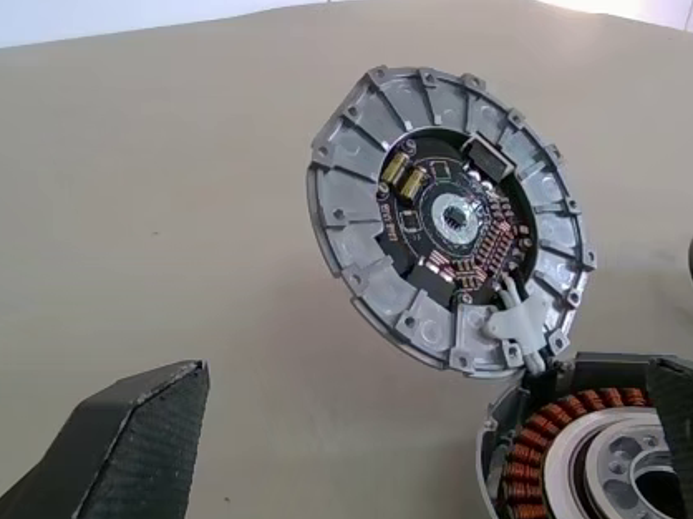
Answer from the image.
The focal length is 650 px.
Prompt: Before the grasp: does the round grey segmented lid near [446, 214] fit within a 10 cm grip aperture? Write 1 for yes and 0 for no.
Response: 1

